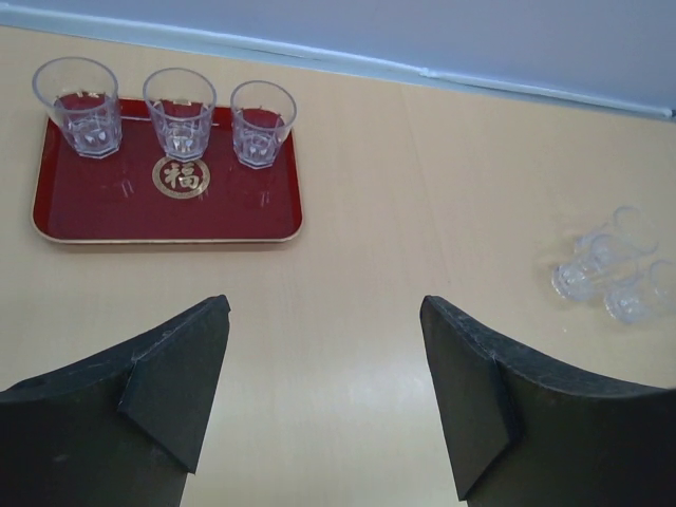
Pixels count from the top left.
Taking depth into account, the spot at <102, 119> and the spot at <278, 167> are 17.3 cm apart.
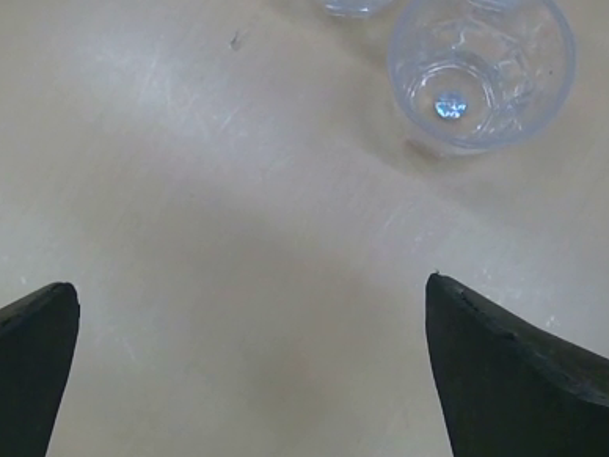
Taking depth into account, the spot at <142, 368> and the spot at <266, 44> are 16.4 cm apart.
